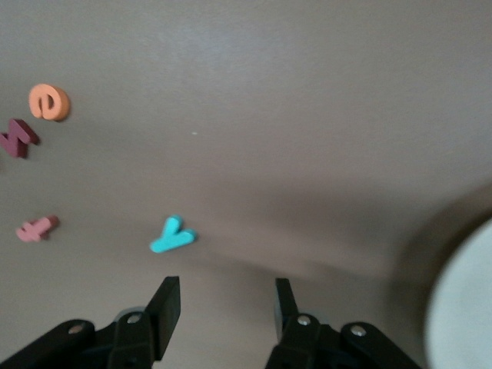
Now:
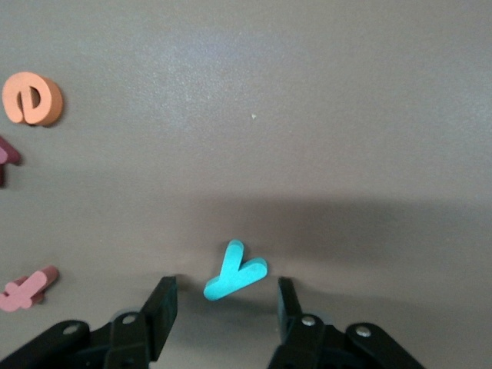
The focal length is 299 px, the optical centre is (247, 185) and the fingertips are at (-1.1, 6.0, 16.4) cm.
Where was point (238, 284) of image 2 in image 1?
[174, 244]
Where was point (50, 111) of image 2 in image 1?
[60, 112]
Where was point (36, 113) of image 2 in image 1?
[50, 112]
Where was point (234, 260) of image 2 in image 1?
[172, 229]
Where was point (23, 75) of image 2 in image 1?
[43, 86]
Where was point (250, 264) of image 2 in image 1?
[183, 232]
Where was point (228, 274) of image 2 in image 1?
[167, 237]
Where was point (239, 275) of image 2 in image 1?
[175, 239]
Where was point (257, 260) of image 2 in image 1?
[188, 230]
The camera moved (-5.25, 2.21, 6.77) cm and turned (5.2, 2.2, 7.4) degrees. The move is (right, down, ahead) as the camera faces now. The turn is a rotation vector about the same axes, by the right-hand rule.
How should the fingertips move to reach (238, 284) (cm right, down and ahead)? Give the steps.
Match in image 1: (174, 244)
Lens distortion: small
With the camera's turn undone = (174, 244) rotated by (-5.2, -2.2, -7.4) degrees = (170, 284)
Shift in x = 170 - 238 = -68 px
Pixels from centre = 170 - 247 = -77 px
Depth = (focal length × move right - pixels from centre × move ahead) / shift = (299 × (-5.25) - (-77) × 6.77) / (-68) = (-1569.75 - (-521.29)) / (-68) = -1048.46 / (-68) = 15.4 cm
Right of the camera = (x - centre x) × depth / focal length = (238 - 247) × 15.4 / 299 = -0.5 cm
Down from the camera = (y - centre y) × depth / focal length = (284 - 185) × 15.4 / 299 = 5.1 cm
From the fingertips = (right, down, depth) - fingertips = (-0.5, 5.1, 15.4) - (-1.1, 6.0, 16.4) = (0.6, -0.9, -1.0) cm
Between the fingers? yes
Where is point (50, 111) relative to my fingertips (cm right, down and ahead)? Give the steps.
Match in image 1: (60, 112)
Lens distortion: small
With the camera's turn undone = (60, 112) rotated by (-5.2, -2.2, -7.4) degrees = (40, 164)
Shift in y = 164 - 111 = 53 px
Pixels from centre = 164 - 185 = -21 px
Depth = (focal length × move down - pixels from centre × move ahead) / shift = (299 × 2.21 - (-21) × 6.77) / 53 = (660.79 - (-142.17)) / 53 = 802.96 / 53 = 15.2 cm
Right of the camera ≈ -10.2 cm
Down from the camera ≈ -3.9 cm
From the fingertips = (right, down, depth) - fingertips = (-10.2, -3.9, 15.2) - (-1.1, 6.0, 16.4) = (-9.1, -9.9, -1.2) cm
Between the fingers? no
